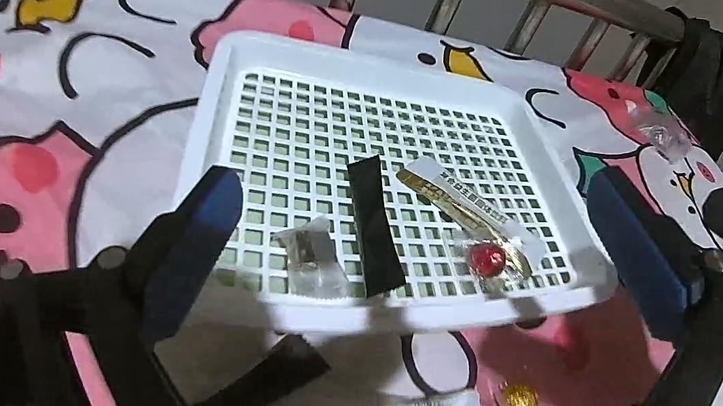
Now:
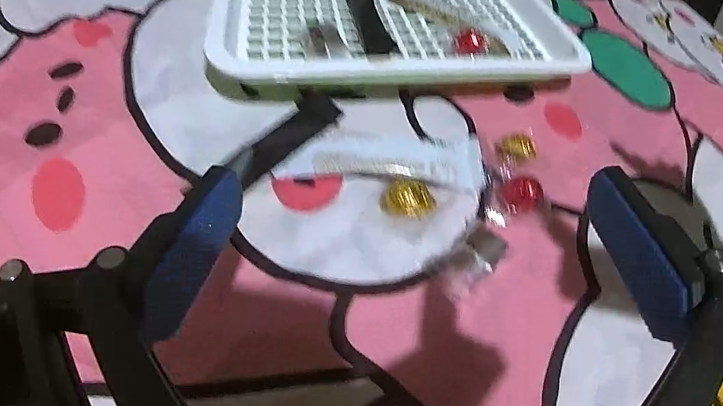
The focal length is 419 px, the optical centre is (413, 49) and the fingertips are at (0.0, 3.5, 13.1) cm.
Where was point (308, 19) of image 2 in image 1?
[298, 200]
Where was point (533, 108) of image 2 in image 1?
[543, 334]
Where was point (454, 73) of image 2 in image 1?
[467, 323]
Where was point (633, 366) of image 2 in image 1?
out of view
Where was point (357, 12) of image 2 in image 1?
[359, 198]
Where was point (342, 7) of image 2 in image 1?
[342, 181]
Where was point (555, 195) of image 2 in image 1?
out of view
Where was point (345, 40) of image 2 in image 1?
[341, 242]
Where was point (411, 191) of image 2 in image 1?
out of view
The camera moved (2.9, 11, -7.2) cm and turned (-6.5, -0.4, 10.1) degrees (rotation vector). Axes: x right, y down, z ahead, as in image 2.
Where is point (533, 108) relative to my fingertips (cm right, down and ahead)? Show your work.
Same point in image 1: (543, 334)
Lens distortion: too large to triangulate
Depth by eye ≈ 33.4 cm
Right of the camera ≈ 9.9 cm
Down from the camera ≈ 4.9 cm
From the fingertips = (right, down, depth) - fingertips = (9.9, 4.9, 33.4) - (0.0, 3.5, 13.1) = (9.9, 1.4, 20.3) cm
Would the fingertips close on that exact spot? no
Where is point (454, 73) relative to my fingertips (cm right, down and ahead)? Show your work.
Same point in image 1: (467, 323)
Lens distortion: too large to triangulate
Depth by eye ≈ 29.0 cm
Right of the camera = (x - centre x) · depth / focal length = (454 - 413) · 29.0 / 419 = 2.8 cm
Down from the camera = (y - centre y) · depth / focal length = (73 - 49) · 29.0 / 419 = 1.7 cm
From the fingertips = (right, down, depth) - fingertips = (2.8, 1.7, 29.0) - (0.0, 3.5, 13.1) = (2.8, -1.8, 15.9) cm
Would the fingertips close on that exact spot? no
